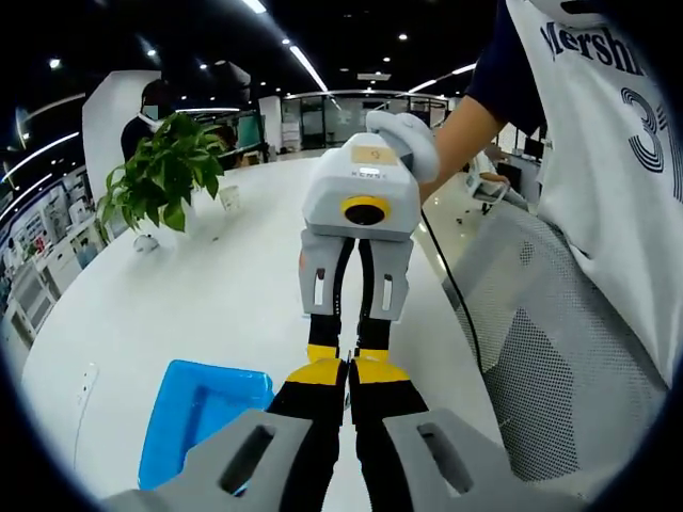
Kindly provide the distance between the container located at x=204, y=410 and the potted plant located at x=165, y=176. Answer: 42.0 cm
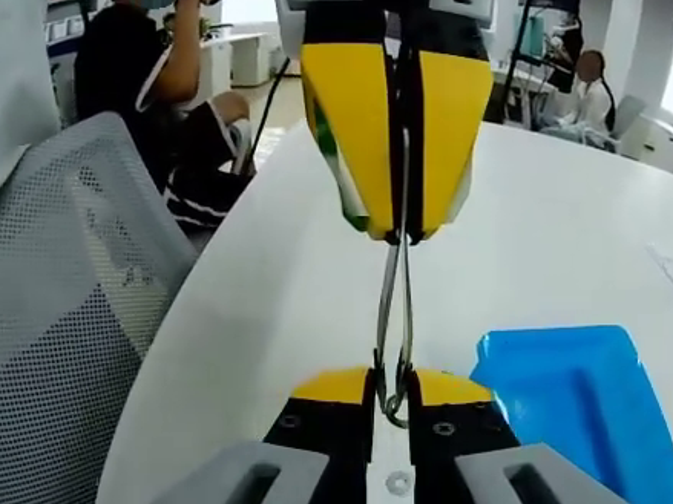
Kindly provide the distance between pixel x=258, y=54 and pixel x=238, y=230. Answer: 396.2 cm
